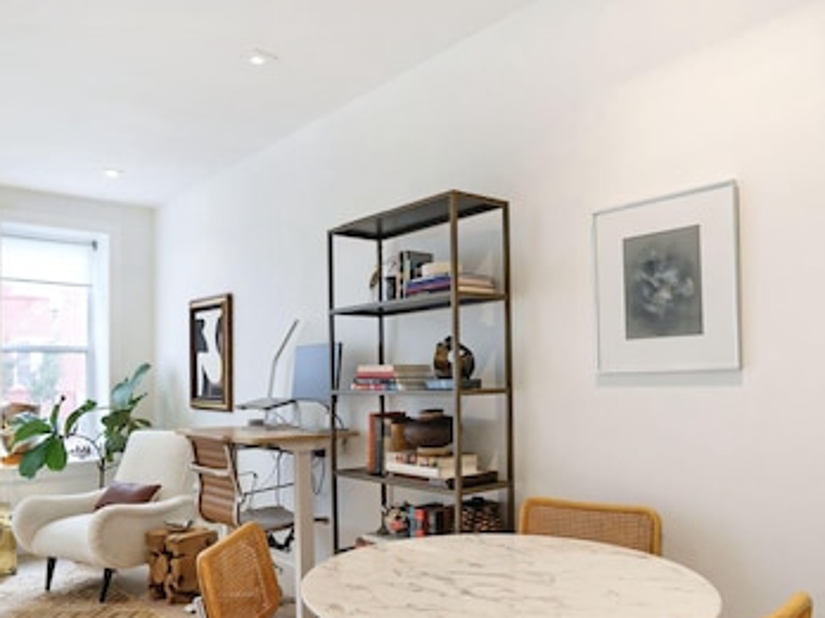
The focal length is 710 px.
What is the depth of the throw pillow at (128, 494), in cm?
426.0
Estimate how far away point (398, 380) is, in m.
2.922
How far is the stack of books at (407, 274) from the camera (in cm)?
296.9
